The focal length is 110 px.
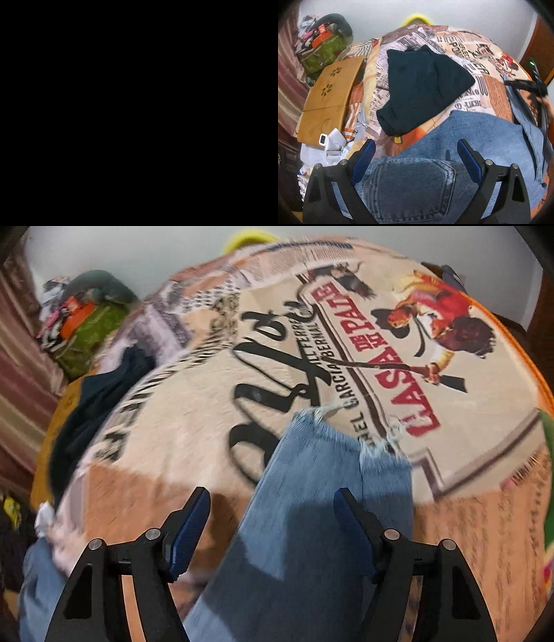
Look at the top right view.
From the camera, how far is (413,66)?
0.328 metres

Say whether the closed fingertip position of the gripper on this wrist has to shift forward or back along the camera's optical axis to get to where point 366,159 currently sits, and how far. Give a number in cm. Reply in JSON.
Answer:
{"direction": "back", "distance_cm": 4.8}

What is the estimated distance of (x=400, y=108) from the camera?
0.832 ft

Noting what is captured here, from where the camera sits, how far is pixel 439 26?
19.28 inches

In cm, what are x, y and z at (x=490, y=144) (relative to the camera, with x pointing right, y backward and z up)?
(12.8, -14.3, -5.8)

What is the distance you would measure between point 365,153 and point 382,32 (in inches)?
57.84

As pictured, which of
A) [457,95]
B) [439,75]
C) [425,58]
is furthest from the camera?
[425,58]

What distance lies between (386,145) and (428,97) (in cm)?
15.2

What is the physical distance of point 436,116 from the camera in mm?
227

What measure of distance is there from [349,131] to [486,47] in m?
0.780

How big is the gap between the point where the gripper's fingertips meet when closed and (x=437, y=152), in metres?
0.051

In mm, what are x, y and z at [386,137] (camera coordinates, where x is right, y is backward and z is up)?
(-74, -253, -65)

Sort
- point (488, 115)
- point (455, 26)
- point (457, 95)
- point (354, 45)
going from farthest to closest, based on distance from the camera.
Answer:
point (455, 26)
point (354, 45)
point (457, 95)
point (488, 115)

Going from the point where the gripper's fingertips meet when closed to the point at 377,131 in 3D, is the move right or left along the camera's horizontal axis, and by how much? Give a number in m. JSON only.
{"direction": "left", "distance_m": 0.098}

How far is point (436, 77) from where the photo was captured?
25.7 cm

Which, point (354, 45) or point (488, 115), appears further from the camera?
point (354, 45)

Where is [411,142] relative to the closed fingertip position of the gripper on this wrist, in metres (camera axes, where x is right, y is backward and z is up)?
(-0.011, -0.099, -0.035)

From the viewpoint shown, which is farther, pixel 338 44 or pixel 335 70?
pixel 338 44

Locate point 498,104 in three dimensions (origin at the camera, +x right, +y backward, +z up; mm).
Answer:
(215, -216, 17)

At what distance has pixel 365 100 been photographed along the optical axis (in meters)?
0.312

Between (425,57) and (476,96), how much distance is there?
233 millimetres

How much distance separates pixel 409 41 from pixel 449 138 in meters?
0.504

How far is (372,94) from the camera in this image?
0.313 metres

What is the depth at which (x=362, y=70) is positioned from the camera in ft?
1.575

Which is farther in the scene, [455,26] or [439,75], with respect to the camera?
[455,26]

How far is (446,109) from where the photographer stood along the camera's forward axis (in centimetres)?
21.7

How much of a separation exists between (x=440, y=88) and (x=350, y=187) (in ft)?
0.782
